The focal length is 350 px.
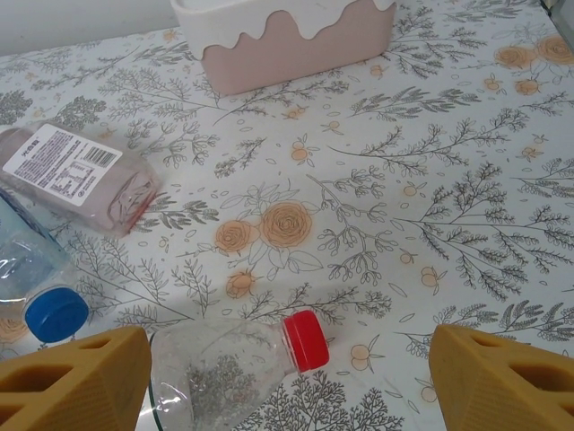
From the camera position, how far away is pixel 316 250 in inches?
10.02

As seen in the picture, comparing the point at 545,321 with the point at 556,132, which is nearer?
the point at 545,321

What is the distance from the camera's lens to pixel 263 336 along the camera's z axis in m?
0.217

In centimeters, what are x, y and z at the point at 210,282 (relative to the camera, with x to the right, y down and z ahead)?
(-5.6, 4.9, 25.4)

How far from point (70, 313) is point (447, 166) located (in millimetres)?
286

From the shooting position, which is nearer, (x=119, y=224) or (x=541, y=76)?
(x=119, y=224)

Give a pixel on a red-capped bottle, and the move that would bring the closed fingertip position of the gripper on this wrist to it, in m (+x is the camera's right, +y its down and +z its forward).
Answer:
(235, 365), offset (-0.034, 0.062, 0.131)

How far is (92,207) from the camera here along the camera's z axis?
0.253 metres

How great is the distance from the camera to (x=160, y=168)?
1.028ft

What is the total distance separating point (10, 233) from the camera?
0.777 ft

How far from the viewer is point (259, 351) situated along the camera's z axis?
0.224m

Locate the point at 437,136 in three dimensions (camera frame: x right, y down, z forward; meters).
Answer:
(0.121, -0.064, 0.286)

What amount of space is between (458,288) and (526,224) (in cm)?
6.9

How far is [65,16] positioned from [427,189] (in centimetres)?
48.4

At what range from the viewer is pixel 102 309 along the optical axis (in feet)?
0.842

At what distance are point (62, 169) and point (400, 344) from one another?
27.8cm

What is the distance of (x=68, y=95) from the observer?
1.251 ft

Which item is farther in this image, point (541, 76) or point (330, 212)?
point (541, 76)
